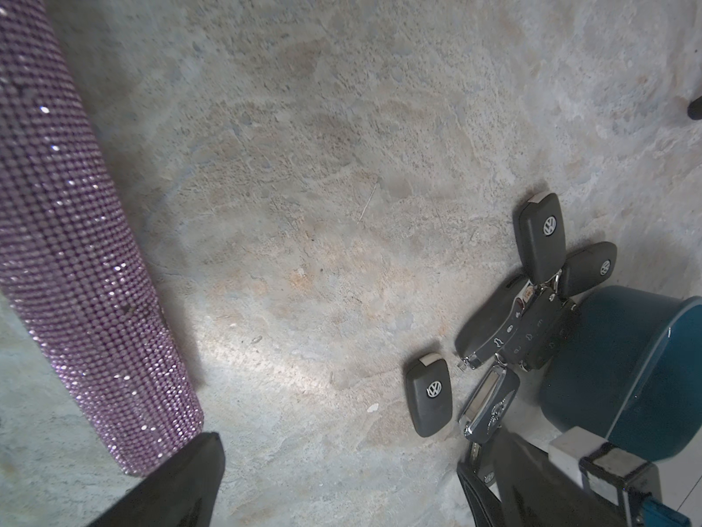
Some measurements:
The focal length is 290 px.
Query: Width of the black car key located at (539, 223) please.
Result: 3.7 cm.
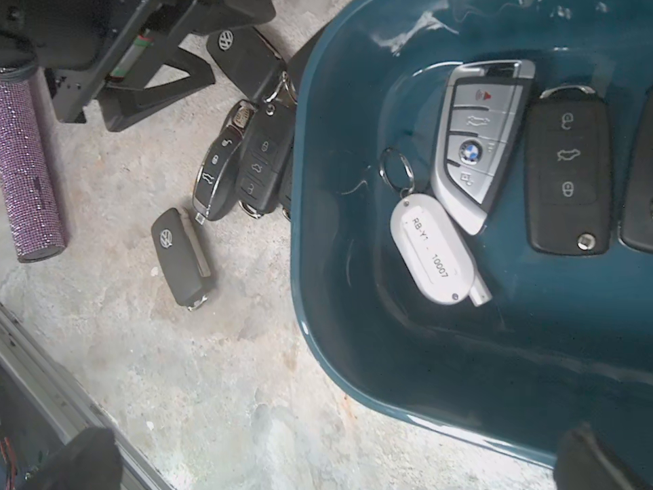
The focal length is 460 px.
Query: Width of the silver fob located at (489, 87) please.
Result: 3.6 cm.
